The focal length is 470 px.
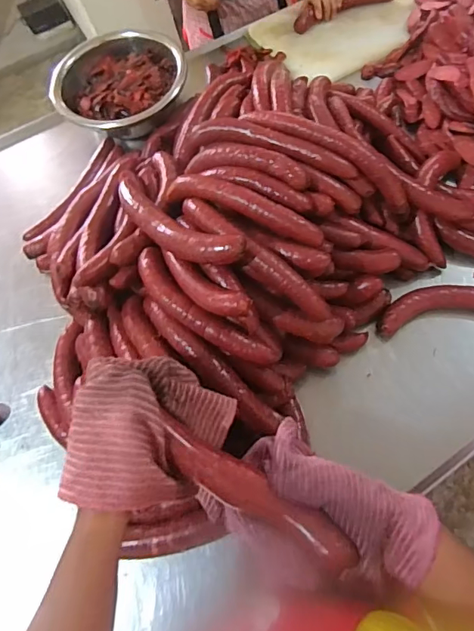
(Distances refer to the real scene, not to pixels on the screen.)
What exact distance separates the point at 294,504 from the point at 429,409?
0.349 metres

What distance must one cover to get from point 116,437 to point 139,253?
31.2 centimetres

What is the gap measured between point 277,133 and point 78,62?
60.2 centimetres

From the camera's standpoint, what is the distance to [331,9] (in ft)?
3.437

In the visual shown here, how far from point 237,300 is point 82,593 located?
326mm

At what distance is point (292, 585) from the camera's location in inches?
21.76

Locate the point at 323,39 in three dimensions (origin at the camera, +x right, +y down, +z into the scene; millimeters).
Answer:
(214, -685, 1030)

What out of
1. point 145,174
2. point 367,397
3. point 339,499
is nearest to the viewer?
point 339,499

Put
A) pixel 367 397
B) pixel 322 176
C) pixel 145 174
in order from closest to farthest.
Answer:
pixel 322 176
pixel 367 397
pixel 145 174

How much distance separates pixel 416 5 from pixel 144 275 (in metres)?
0.976

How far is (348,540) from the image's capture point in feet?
1.632

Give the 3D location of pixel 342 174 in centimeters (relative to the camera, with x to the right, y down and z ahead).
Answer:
(17.4, -23.2, 71.2)

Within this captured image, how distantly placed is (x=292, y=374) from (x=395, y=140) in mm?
487

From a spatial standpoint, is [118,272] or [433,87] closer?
[118,272]

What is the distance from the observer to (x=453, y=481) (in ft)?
4.658

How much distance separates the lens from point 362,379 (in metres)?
0.780

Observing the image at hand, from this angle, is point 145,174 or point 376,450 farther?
point 145,174

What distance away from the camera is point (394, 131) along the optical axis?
83.7 centimetres

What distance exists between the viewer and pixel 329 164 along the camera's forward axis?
2.321ft

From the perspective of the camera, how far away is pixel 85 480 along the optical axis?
517mm

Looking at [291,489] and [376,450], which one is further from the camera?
[376,450]

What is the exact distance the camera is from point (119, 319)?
0.781 meters

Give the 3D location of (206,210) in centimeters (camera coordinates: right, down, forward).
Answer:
(-4.1, -16.7, 70.1)
